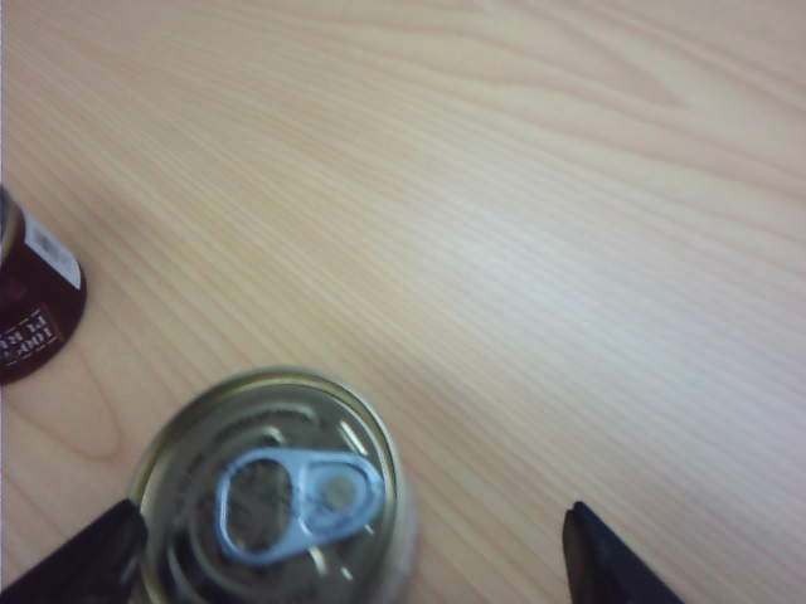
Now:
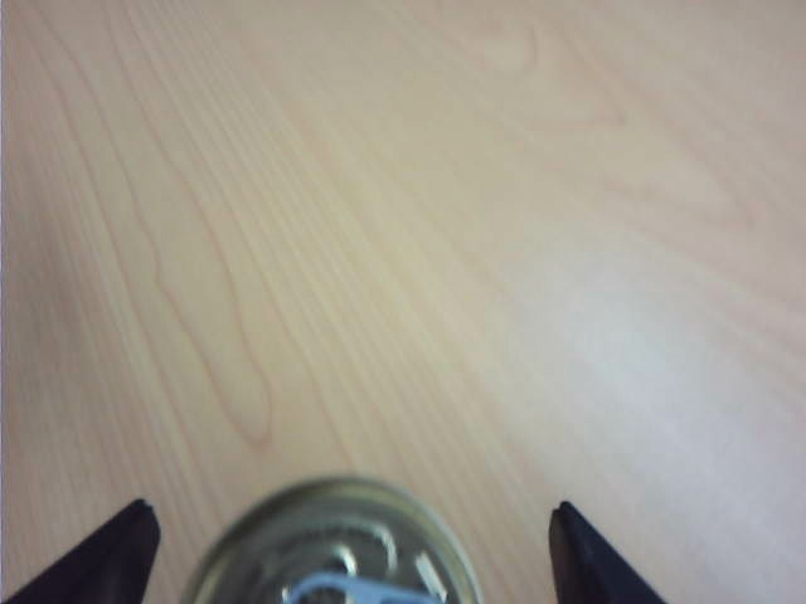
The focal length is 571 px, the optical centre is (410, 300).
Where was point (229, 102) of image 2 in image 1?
out of view
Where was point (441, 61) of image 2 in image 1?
out of view
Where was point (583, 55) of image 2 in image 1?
out of view
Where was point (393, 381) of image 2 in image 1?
[28, 149]
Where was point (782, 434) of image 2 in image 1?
[347, 80]
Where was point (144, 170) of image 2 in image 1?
out of view
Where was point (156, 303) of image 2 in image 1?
out of view
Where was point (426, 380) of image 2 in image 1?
[56, 138]
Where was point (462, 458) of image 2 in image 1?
[90, 179]
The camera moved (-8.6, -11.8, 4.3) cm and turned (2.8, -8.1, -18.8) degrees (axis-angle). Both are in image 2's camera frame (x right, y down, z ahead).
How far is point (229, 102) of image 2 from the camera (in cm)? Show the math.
In image 1: out of view, so can't triangulate
Depth by eye ≈ 29.6 cm
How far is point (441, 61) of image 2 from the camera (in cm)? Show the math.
In image 1: out of view, so can't triangulate
Depth by eye ≈ 30.3 cm
